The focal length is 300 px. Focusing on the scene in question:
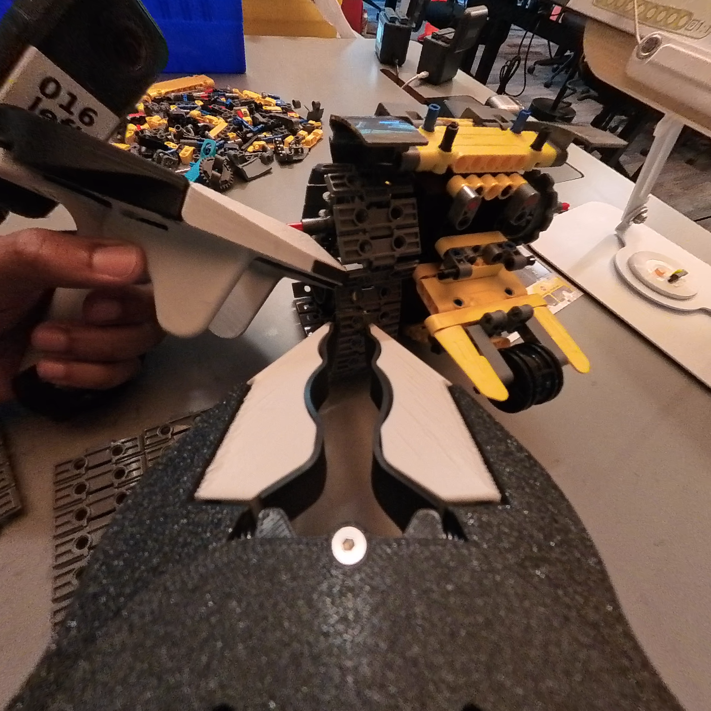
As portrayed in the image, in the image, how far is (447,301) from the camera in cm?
13.8

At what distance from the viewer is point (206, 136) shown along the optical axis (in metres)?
0.32

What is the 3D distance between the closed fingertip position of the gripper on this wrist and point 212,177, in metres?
0.23

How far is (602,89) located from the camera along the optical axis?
5.230 feet

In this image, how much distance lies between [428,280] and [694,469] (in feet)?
0.73

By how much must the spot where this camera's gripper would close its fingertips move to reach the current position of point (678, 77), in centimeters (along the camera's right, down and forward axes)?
(19.5, -15.3, 2.7)

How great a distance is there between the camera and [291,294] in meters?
0.23

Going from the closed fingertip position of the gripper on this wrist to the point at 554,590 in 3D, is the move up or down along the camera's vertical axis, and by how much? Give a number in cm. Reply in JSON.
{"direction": "down", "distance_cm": 5.4}

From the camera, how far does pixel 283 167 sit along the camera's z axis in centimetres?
32.1

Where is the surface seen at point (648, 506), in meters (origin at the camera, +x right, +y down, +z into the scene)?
(0.175, 0.090, 0.178)

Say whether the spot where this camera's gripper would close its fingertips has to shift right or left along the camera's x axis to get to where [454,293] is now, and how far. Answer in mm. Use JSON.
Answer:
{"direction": "right", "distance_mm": 47}

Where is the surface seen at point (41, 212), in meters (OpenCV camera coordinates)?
(-0.164, -0.075, 0.156)

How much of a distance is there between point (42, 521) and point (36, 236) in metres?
0.13

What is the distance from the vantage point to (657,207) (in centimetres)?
37.8

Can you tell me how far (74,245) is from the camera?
110 mm

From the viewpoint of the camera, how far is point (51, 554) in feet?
0.44

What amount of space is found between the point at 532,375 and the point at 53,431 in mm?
238

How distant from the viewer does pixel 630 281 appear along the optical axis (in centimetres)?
27.7

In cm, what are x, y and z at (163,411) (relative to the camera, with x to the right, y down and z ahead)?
(-11.0, 3.2, 17.2)

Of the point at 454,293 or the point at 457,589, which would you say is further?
the point at 454,293

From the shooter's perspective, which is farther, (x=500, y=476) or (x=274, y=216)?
(x=274, y=216)

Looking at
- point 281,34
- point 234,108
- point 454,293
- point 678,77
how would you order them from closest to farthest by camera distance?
point 454,293 < point 678,77 < point 234,108 < point 281,34

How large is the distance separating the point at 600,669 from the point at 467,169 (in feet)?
0.48

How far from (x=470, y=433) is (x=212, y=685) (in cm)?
6.7

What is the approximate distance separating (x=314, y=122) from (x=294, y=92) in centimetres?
10.9

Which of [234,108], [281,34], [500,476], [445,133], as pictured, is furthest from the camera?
[281,34]

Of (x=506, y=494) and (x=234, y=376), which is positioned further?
(x=234, y=376)
